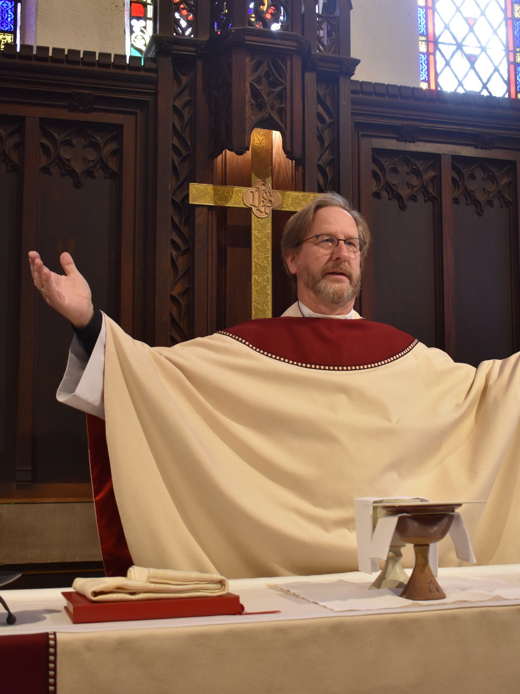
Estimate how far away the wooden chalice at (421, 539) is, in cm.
207.6
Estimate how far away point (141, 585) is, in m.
1.922
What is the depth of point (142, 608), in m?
1.855
